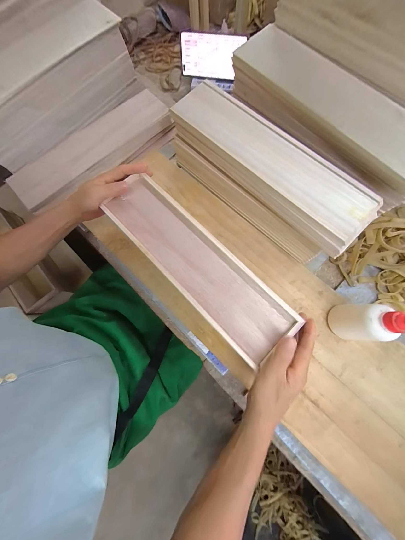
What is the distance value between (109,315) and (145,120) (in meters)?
0.473

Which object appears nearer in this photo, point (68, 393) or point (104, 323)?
point (68, 393)

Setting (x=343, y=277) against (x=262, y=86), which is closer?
(x=262, y=86)

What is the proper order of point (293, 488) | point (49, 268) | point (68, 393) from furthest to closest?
point (293, 488), point (49, 268), point (68, 393)

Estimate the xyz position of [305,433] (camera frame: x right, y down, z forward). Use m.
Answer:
(0.180, 0.285, 0.332)

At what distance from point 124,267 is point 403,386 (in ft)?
1.919

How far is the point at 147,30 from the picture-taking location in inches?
24.30

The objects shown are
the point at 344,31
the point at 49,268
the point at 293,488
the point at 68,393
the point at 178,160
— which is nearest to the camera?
the point at 68,393

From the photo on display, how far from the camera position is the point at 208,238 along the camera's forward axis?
1.058ft

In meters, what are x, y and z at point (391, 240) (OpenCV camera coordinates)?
(0.380, -0.060, 0.382)

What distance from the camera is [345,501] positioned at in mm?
316

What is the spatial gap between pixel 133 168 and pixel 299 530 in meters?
1.492

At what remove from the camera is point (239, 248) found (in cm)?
41.9

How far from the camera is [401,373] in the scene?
352 mm

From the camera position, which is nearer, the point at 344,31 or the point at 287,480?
the point at 344,31

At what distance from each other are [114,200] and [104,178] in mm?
38

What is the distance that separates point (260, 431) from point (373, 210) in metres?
0.351

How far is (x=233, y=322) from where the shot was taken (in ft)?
0.973

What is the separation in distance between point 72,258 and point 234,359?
2.211ft

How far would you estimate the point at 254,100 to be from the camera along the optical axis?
38.7 centimetres

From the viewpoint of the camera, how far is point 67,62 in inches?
15.92

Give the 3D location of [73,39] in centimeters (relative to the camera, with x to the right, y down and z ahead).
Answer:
(-26.0, -46.6, 38.3)

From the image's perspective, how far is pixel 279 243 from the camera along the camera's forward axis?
1.364 ft
